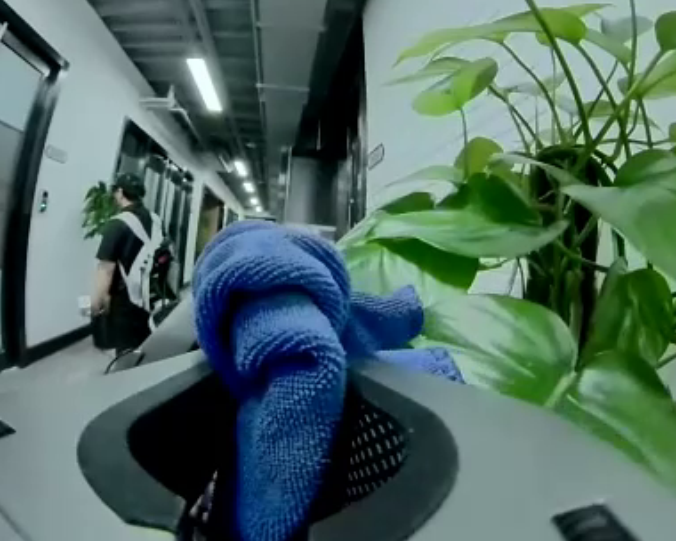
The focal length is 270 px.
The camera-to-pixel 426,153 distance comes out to 4 feet.
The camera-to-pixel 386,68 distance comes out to 5 feet.
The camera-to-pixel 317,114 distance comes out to 13 feet.
